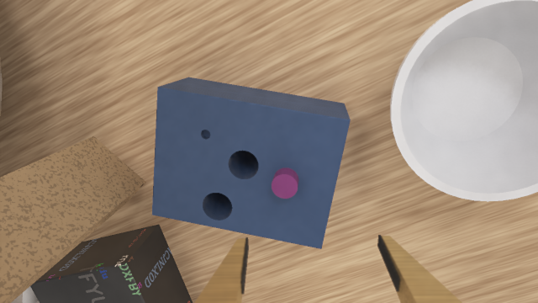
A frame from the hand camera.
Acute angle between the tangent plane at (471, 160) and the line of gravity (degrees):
24
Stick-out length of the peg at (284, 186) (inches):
0.4
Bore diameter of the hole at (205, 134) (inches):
0.2
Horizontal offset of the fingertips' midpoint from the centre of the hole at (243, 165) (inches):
1.4
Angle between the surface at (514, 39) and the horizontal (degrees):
62
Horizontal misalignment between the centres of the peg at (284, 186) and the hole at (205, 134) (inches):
1.9
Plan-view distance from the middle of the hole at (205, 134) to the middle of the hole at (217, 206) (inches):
1.6
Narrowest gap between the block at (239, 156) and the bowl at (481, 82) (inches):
0.7
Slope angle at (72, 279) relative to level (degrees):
2
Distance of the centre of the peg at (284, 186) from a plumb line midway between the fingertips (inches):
0.7
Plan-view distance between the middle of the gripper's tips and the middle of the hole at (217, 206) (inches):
2.3
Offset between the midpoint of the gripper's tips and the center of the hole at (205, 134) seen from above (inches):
2.3
